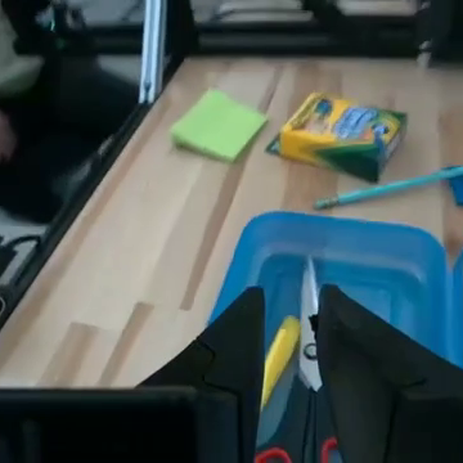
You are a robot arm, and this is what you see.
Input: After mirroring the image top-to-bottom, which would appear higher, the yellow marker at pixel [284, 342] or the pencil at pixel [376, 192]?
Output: the yellow marker
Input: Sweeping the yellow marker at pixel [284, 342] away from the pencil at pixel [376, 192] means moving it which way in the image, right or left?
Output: left
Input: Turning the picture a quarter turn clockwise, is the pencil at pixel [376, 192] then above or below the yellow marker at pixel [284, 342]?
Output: below
